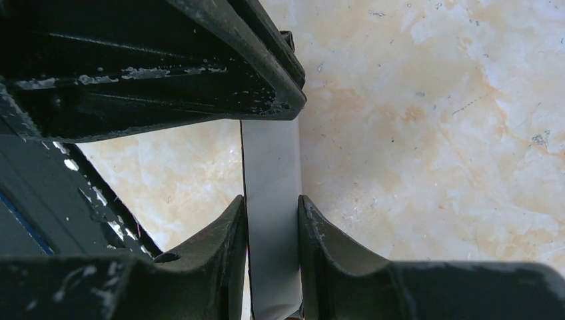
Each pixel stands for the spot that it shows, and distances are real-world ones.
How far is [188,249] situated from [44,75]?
5.6 centimetres

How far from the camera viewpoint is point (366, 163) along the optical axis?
20.4 cm

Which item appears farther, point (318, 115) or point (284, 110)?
point (318, 115)

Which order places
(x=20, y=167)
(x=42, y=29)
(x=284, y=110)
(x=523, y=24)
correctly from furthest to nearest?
(x=20, y=167) > (x=523, y=24) > (x=284, y=110) > (x=42, y=29)

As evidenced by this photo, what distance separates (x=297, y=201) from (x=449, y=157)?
131 millimetres

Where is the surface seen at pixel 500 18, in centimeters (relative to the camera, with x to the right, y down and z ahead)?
(14.4, -9.5, 18.8)

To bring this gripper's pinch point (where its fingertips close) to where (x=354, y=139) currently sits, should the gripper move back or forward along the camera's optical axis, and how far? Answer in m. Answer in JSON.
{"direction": "forward", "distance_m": 0.053}

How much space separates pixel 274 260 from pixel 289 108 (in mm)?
66

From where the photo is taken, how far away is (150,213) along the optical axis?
0.22 meters

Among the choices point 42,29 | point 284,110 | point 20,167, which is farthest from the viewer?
point 20,167

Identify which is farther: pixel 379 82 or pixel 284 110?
pixel 379 82

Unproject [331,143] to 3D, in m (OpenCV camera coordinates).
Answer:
(0.034, -0.013, 0.204)

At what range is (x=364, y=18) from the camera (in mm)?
194

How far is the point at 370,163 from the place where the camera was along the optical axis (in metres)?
0.20

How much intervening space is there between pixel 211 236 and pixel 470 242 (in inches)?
7.74

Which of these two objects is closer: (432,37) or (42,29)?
(42,29)

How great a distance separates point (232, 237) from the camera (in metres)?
0.09

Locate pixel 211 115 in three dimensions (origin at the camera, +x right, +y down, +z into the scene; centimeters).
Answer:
(-2.3, -1.5, 9.1)

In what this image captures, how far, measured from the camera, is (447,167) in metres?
0.20

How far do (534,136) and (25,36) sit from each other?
263 millimetres

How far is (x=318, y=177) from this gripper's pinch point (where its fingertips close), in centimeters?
6.5

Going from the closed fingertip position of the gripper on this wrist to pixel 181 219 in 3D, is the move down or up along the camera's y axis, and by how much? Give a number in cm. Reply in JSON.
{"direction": "down", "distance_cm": 2.3}

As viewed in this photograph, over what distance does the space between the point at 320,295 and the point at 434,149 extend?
0.17 metres

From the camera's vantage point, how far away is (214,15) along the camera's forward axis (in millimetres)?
62

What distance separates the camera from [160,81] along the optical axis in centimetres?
7.8

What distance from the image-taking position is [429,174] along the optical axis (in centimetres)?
20.1

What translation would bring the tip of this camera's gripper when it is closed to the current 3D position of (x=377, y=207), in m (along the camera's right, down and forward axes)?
(0.072, 0.012, 0.057)
